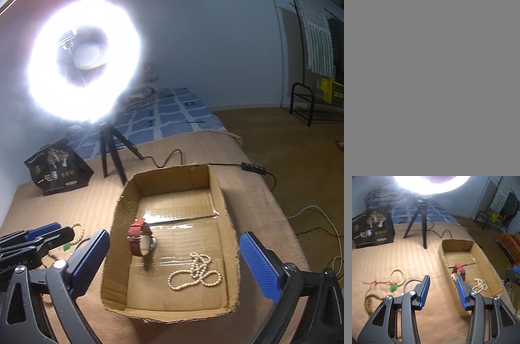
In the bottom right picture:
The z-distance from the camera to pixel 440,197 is 123cm.
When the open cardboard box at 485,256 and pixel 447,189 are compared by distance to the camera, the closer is pixel 447,189.
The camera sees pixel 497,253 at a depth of 105cm.
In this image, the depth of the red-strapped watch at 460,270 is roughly 22cm.
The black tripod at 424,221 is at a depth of 28cm.
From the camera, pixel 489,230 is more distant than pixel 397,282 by 143cm.
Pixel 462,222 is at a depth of 148cm.
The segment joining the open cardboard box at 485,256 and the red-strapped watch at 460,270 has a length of 15cm.
